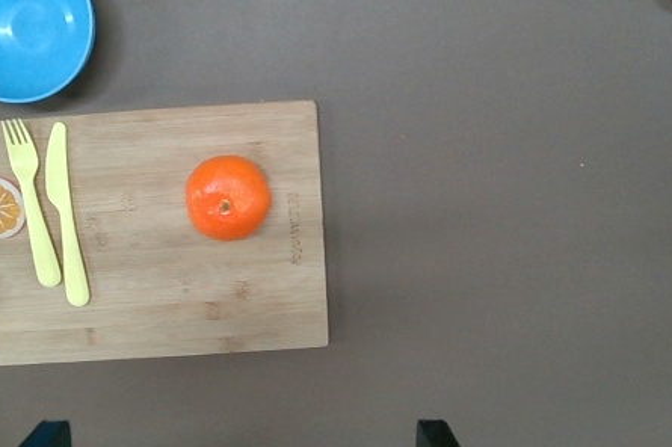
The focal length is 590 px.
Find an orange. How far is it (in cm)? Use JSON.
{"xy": [228, 194], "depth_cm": 49.3}
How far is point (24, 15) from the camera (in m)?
0.52
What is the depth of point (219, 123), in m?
0.53
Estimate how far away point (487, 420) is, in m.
0.60
